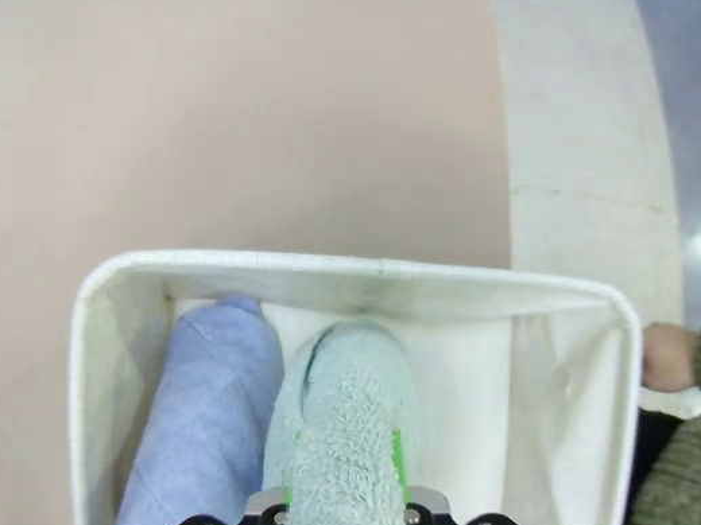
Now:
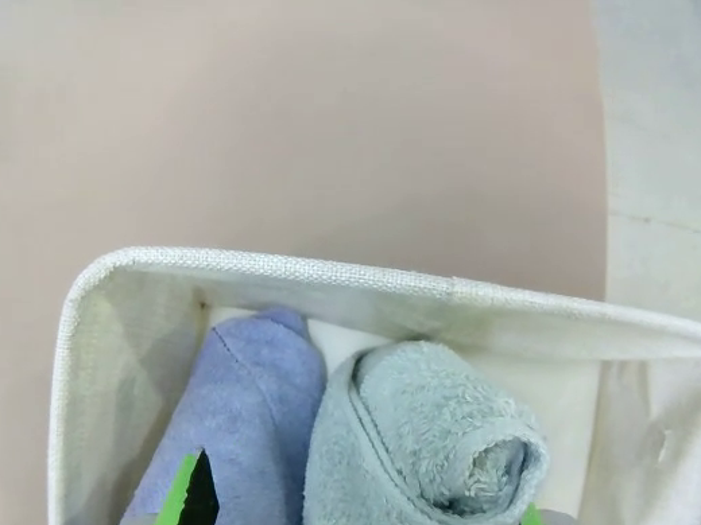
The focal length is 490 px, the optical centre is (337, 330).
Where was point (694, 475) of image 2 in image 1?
[596, 402]
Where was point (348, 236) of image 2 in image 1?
[289, 229]
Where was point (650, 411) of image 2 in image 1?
[555, 355]
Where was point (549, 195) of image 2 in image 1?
[459, 182]
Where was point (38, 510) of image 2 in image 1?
[30, 503]
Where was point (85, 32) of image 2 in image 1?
[36, 54]
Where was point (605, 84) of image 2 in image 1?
[517, 63]
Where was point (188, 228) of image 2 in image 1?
[148, 231]
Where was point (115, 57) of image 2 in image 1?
[66, 77]
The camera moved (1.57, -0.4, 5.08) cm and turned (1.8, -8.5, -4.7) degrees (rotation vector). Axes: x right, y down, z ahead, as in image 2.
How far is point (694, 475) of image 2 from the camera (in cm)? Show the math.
Same point in image 1: (596, 402)
Lens distortion: too large to triangulate
Depth ≈ 17.4 cm
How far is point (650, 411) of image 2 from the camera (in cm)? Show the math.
Same point in image 1: (555, 355)
Lens distortion: too large to triangulate
Depth ≈ 21.7 cm
